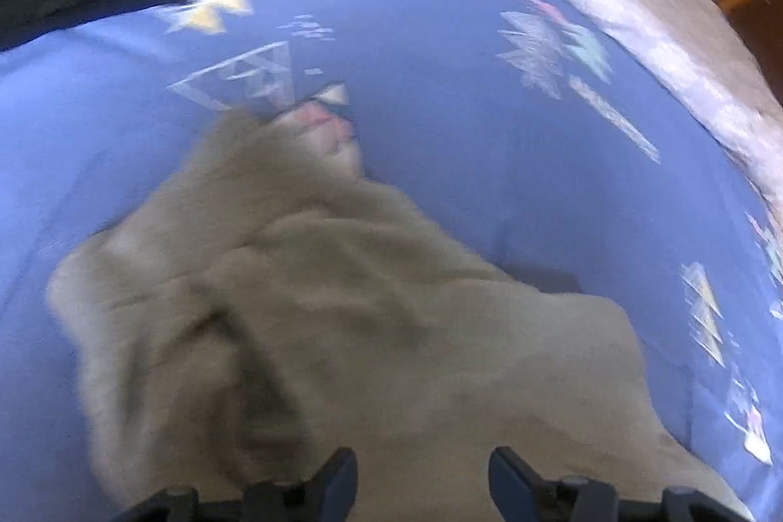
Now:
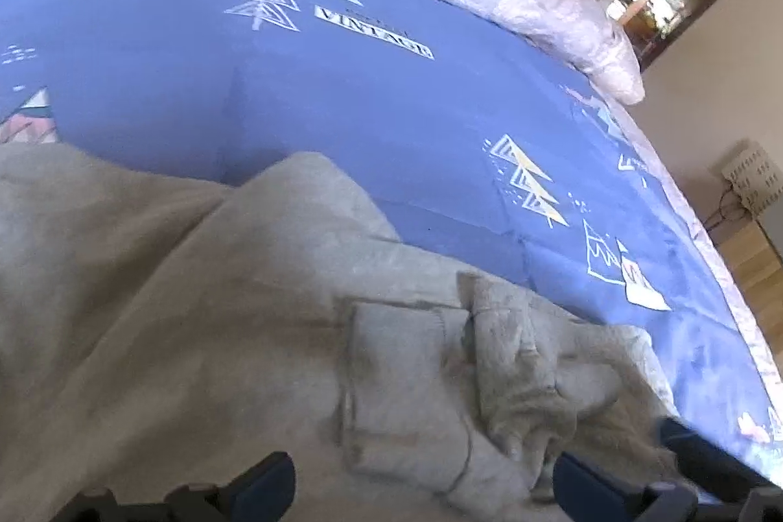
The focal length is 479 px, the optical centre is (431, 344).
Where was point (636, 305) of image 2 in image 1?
[749, 453]
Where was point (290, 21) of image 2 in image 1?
[554, 87]
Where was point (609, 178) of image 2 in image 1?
[761, 321]
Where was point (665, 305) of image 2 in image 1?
[769, 458]
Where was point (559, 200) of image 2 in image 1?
[722, 339]
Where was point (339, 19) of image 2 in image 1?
[591, 96]
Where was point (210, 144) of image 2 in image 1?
[489, 214]
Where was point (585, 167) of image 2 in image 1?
[748, 308]
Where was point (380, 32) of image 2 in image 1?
[621, 121]
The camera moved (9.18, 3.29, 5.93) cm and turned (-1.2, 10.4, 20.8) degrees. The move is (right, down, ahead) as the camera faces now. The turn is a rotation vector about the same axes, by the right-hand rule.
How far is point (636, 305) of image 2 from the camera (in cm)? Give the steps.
Match in image 1: (749, 453)
Lens distortion: too large to triangulate
Depth by eye ≈ 46.5 cm
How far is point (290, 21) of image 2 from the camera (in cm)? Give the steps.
Match in image 1: (554, 87)
Lens distortion: too large to triangulate
Depth by eye ≈ 41.0 cm
